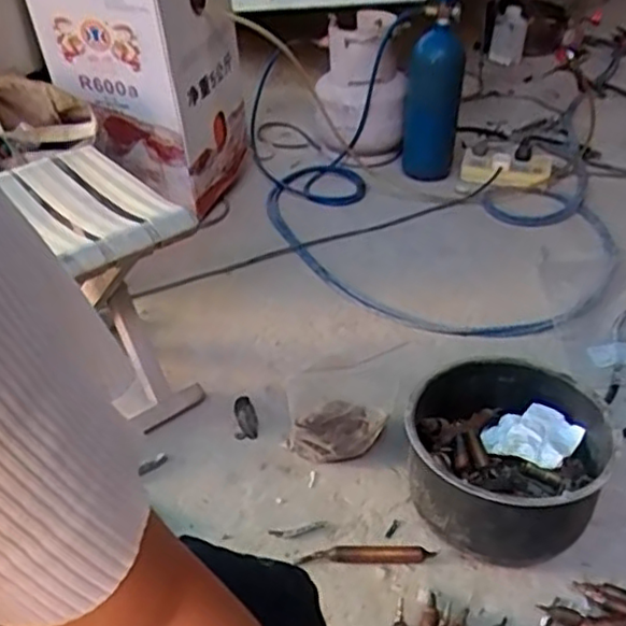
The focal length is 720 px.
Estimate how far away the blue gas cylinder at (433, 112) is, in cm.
140.3
